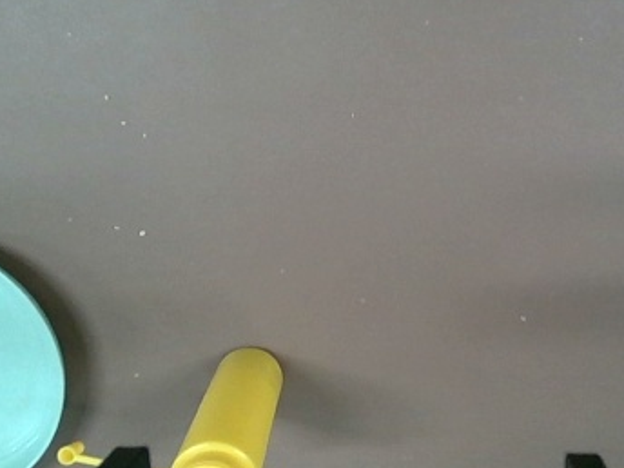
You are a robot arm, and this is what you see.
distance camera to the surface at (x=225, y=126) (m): 0.49
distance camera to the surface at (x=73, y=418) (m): 0.55
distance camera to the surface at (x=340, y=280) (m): 0.50
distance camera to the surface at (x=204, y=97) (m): 0.48
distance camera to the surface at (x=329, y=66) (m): 0.47
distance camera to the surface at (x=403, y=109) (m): 0.47
